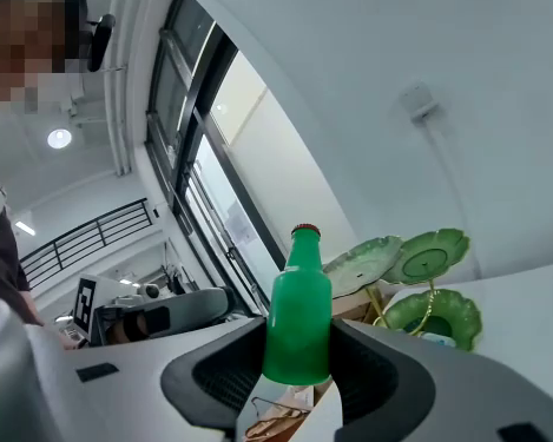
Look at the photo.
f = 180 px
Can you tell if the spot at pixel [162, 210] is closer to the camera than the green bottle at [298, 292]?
nope
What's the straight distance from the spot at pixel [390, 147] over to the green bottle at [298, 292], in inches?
roughly 21in
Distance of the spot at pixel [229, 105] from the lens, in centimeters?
roughly 139cm
